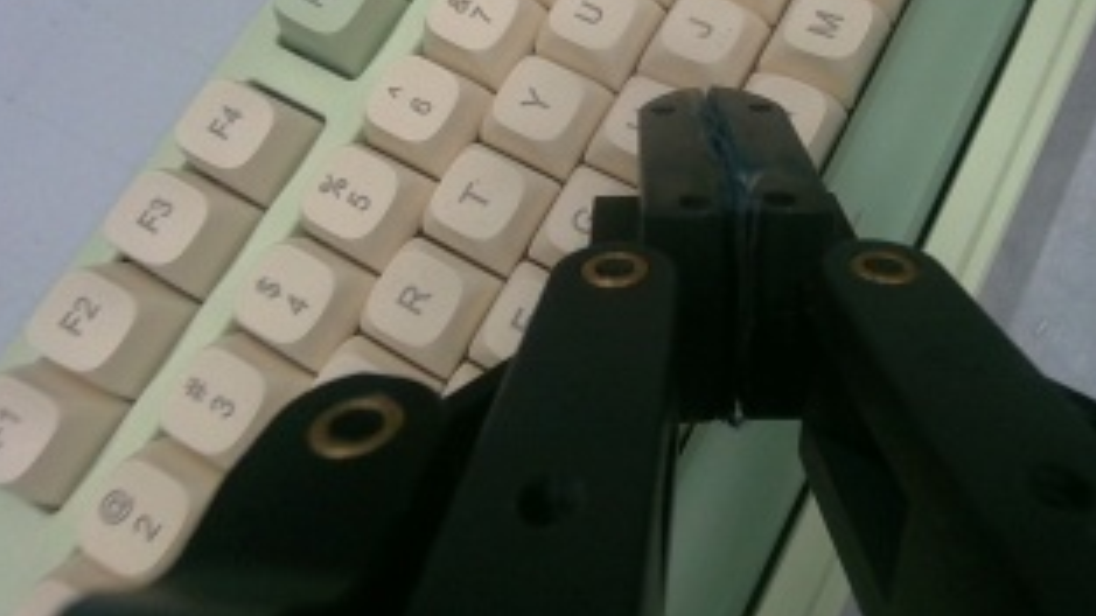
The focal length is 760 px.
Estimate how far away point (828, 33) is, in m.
0.13
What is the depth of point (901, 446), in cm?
6.2
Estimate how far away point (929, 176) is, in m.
0.12
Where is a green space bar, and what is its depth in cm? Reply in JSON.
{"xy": [898, 145], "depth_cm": 11.9}
